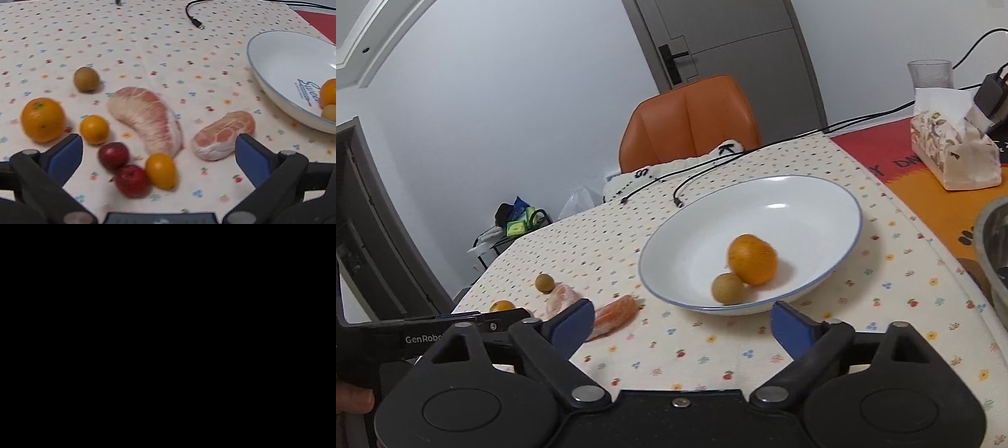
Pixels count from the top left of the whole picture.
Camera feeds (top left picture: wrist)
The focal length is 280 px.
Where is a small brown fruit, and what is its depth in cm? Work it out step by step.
Pixel: (86, 78)
Endpoints: (73, 80), (100, 80)
Apparent size = 100 - 73 = 27 px
True size ~ 2.9 cm
Distance from the camera = focal length * true size / apparent size = 280 * 2.9 / 27 = 30.1 cm
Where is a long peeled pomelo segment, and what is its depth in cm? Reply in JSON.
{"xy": [146, 117], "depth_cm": 24.3}
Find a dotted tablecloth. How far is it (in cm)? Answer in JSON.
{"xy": [21, 45], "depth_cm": 34.8}
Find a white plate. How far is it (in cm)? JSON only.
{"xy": [286, 53], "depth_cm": 37.1}
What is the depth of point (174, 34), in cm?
42.0
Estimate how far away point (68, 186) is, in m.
0.191
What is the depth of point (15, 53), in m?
0.331
